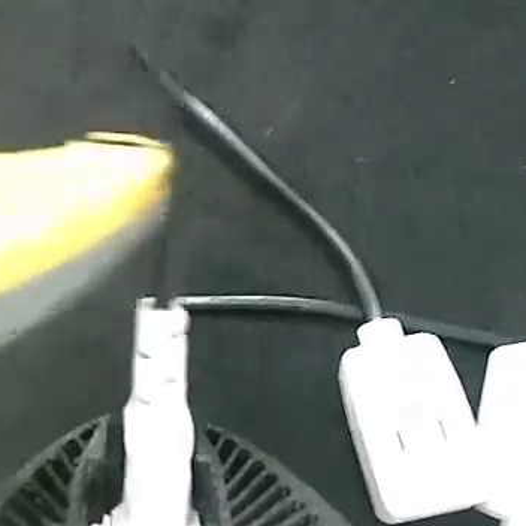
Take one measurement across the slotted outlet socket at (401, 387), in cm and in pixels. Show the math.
True size ≈ 5.7 cm
Endpoints: (383, 318), (435, 514)
Size in the image = √((435 − 383)² + (514 − 318)²) = 203 px
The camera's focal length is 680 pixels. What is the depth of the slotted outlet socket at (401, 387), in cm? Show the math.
Depth = focal length × true size / size in the image = 680 × 5.7 / 203 = 19.1 cm
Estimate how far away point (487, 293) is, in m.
0.215
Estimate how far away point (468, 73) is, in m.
0.235
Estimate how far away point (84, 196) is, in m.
0.083
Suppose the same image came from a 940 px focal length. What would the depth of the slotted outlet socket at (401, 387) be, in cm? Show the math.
Depth = focal length × true size / size in the image = 940 × 5.7 / 203 = 26.4 cm
